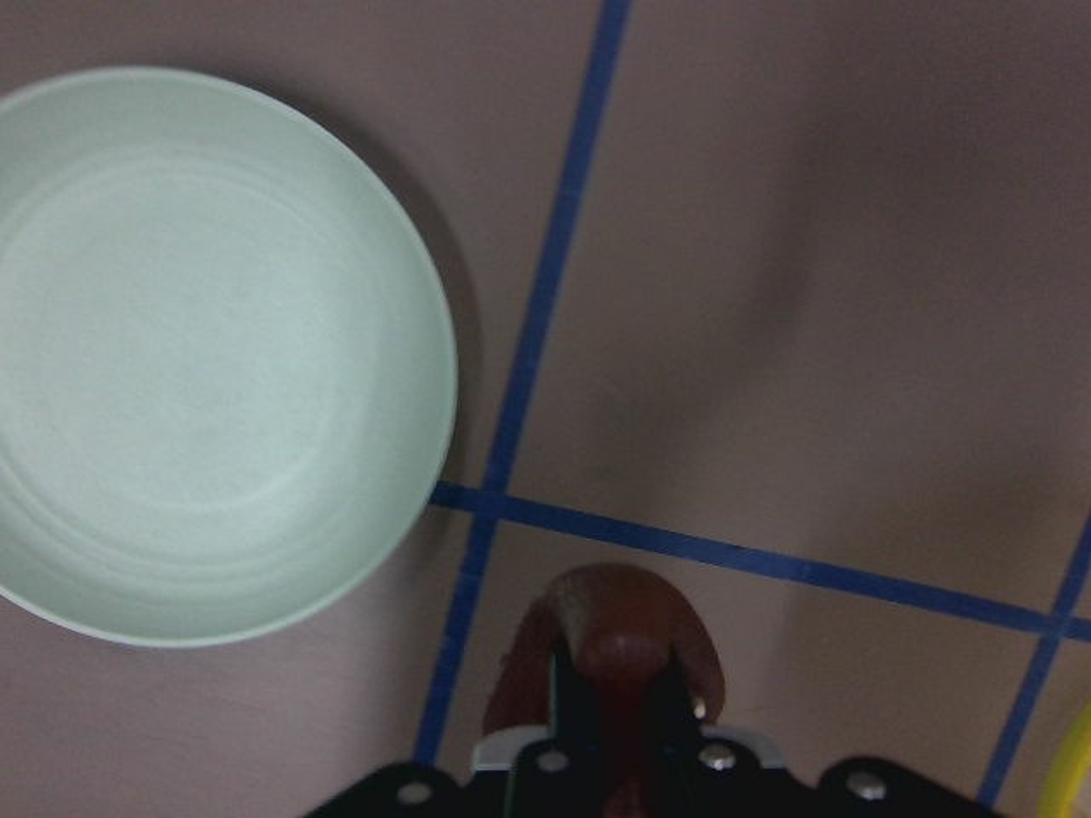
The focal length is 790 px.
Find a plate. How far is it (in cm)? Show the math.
Location: (229, 339)
Edges: (228, 82), (228, 639)
Size in pixels = 639 - 82 = 557 px
Real size ≈ 19.4 cm
Distance = focal length × real size / size in pixels = 790 × 19.4 / 557 = 27.5 cm
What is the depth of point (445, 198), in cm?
28.7
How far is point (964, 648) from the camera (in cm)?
32.9
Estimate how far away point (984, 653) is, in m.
0.330
